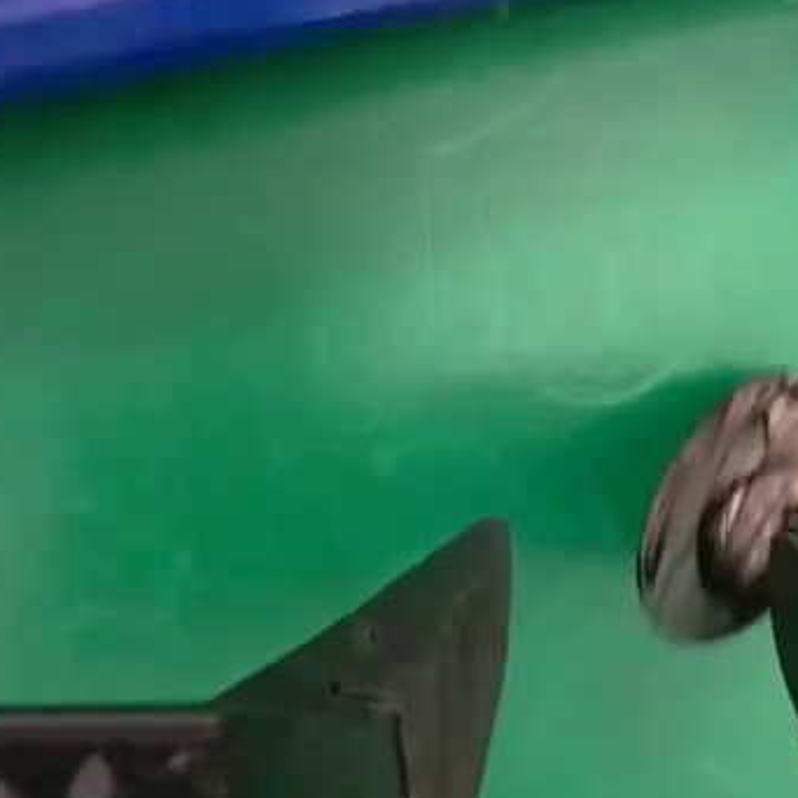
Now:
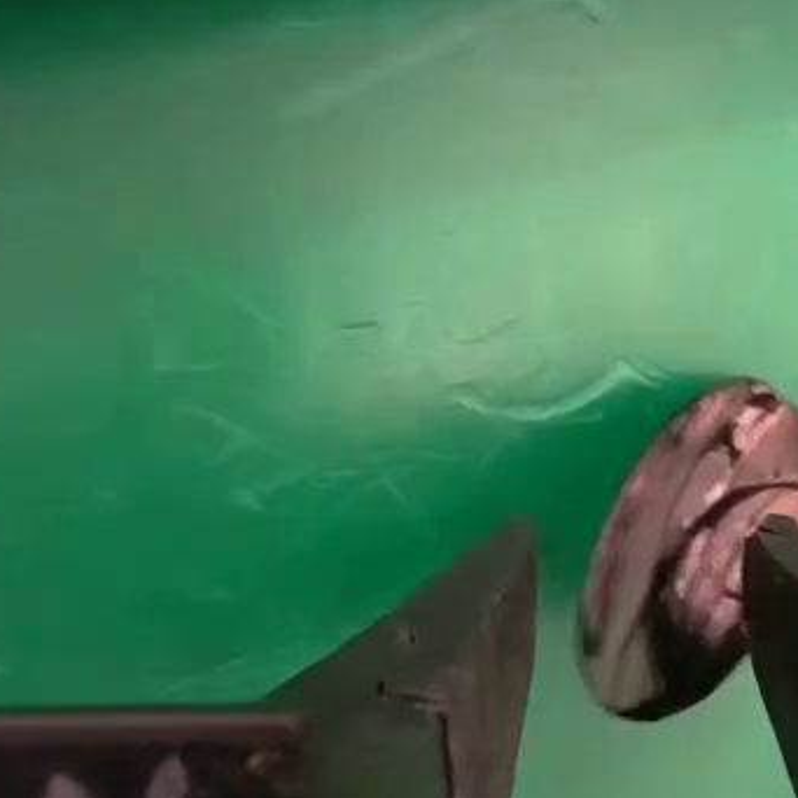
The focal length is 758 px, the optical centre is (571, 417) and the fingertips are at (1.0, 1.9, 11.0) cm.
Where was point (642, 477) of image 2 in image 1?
[690, 447]
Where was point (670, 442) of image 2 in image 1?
[713, 420]
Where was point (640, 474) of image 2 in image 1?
[688, 446]
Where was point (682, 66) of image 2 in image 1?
[730, 110]
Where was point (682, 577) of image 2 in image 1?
[724, 523]
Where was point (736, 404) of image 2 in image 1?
[768, 396]
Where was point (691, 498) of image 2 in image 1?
[732, 466]
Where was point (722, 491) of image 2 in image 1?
[757, 463]
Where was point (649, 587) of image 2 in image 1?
[696, 530]
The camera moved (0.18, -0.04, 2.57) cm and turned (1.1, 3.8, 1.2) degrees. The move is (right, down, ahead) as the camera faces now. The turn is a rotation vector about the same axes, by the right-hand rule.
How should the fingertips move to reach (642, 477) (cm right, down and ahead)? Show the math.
Same point in image 1: (690, 447)
Lens distortion: small, but the point shifts too little to triangulate reliably
Depth by eye ~ 11.0 cm
Right of the camera = (x - centre x) * depth / focal length = (642 - 571) * 11.0 / 758 = 1.0 cm
Down from the camera = (y - centre y) * depth / focal length = (477 - 417) * 11.0 / 758 = 0.9 cm
From the fingertips = (right, down, depth) - fingertips = (1.0, 0.9, 11.0) - (1.0, 1.9, 11.0) = (0.0, -1.0, 0.0) cm
Between the fingers? yes
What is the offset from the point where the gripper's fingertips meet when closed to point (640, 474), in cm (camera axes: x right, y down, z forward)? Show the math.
Same point in image 1: (688, 446)
Lens distortion: small, but the point shifts too little to triangulate reliably
Depth by eye ~ 11.0 cm
Right of the camera = (x - centre x) * depth / focal length = (640 - 571) * 11.0 / 758 = 1.0 cm
Down from the camera = (y - centre y) * depth / focal length = (474 - 417) * 11.0 / 758 = 0.8 cm
From the fingertips = (right, down, depth) - fingertips = (1.0, 0.8, 11.0) - (1.0, 1.9, 11.0) = (0.0, -1.1, 0.0) cm
Between the fingers? yes
